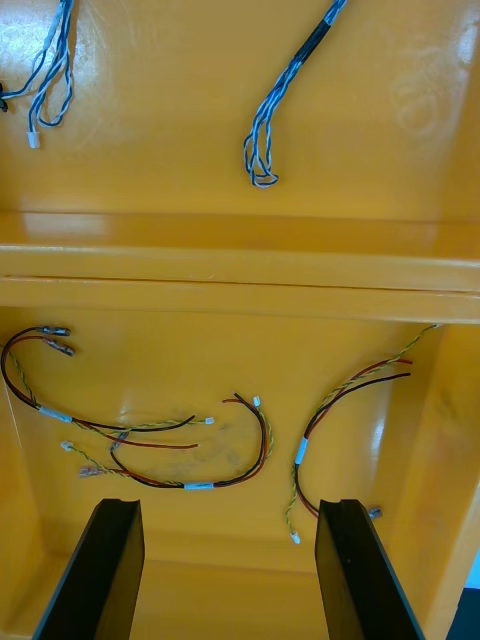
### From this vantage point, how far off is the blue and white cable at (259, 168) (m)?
0.215 meters

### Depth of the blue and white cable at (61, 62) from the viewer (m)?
0.200 meters

